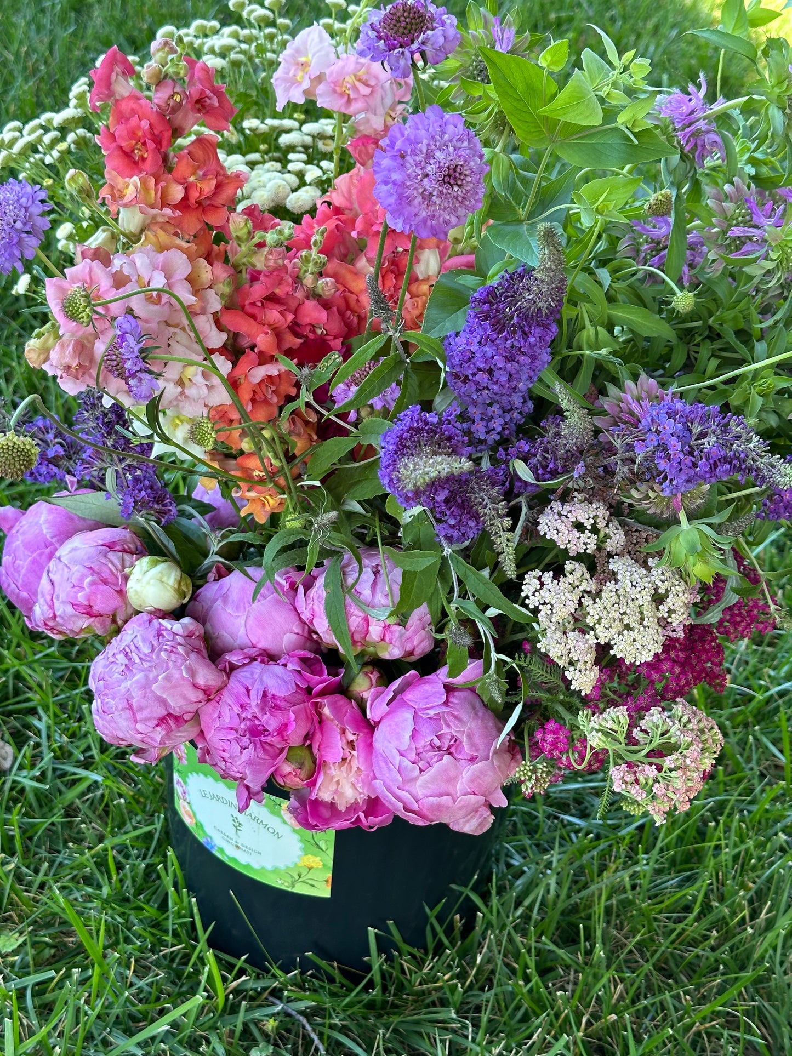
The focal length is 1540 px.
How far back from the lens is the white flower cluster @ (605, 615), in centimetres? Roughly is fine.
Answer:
Around 92 centimetres.
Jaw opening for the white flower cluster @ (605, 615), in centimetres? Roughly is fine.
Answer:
Approximately 9 centimetres.
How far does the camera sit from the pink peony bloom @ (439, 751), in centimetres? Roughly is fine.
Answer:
It's 97 centimetres away.
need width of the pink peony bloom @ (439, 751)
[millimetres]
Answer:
I'd say 110 millimetres.
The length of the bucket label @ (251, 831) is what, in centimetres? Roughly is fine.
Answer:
I'd put the bucket label @ (251, 831) at 13 centimetres.
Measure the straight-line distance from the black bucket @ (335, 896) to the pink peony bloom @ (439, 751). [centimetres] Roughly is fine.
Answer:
Somewhere around 21 centimetres.
